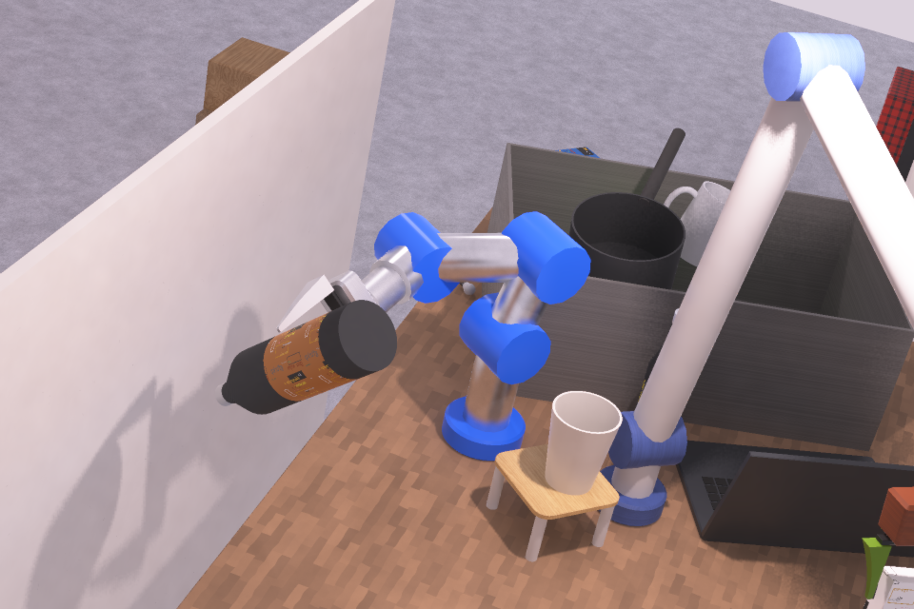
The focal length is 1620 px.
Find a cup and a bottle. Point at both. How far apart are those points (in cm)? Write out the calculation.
Cup: at (579, 440), depth ≈ 205.3 cm
Bottle: at (310, 359), depth ≈ 194.1 cm
Difference in the image plane ≈ 34.6 cm
Depth difference = 205.3 - 194.1 = 11.2 cm
Straight-line distance = √(difference in the image plane² + depth difference²) = √(34.6² + 11.2²) = 36.4 cm
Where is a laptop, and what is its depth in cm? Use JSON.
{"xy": [788, 496], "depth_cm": 213.7}
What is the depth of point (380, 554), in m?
2.072
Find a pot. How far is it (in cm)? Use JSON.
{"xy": [633, 230], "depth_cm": 249.5}
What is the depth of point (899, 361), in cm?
239.0
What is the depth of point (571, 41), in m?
6.085
